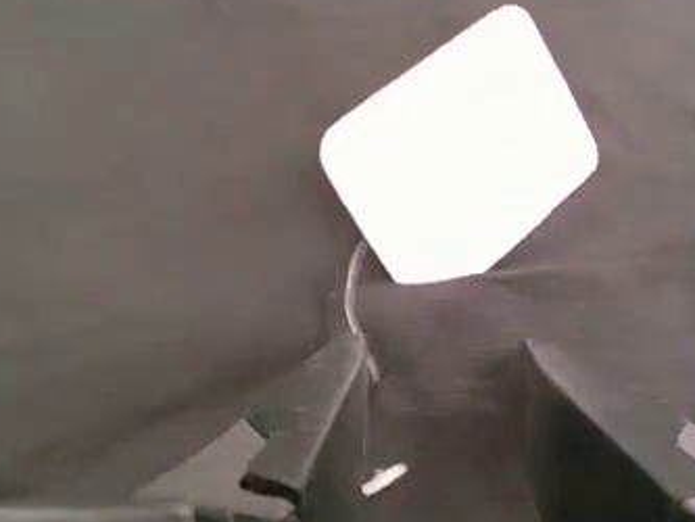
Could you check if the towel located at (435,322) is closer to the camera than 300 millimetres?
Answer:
Yep.
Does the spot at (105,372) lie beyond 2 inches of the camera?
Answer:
Yep.
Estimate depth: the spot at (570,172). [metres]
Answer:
I'd say 0.142 metres.
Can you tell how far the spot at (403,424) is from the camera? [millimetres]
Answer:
I'd say 121 millimetres.
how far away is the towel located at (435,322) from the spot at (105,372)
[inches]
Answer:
It comes to 2.3 inches.
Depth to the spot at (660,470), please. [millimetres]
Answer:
65 millimetres, roughly.
